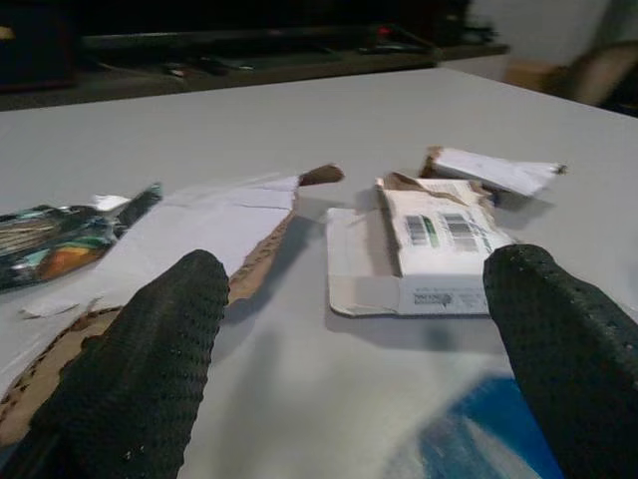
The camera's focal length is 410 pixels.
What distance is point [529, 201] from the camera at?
12.1 inches.
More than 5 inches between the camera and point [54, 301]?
Yes
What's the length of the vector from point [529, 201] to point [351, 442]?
~9.6 inches
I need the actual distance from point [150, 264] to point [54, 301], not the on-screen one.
roughly 1.8 inches
